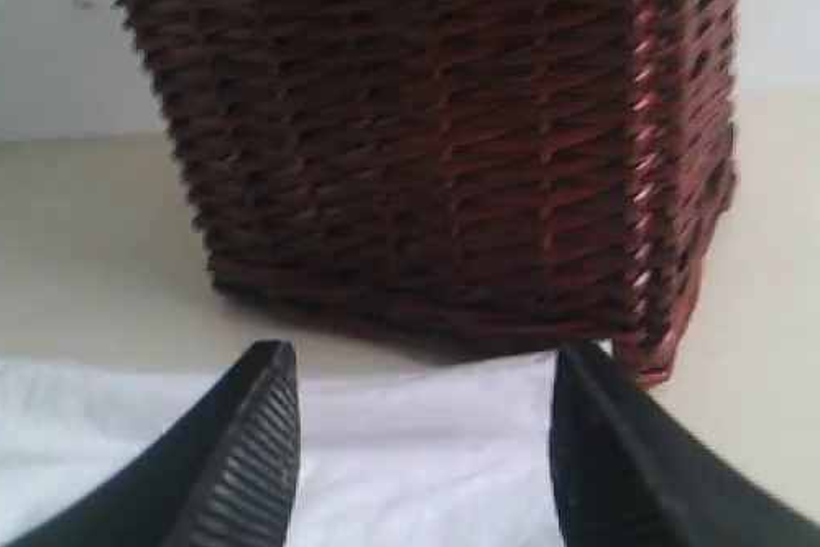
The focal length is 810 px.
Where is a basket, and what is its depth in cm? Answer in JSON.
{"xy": [434, 38], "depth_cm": 33.3}
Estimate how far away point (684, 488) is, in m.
0.08
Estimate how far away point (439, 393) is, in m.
0.37
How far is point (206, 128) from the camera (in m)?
0.43
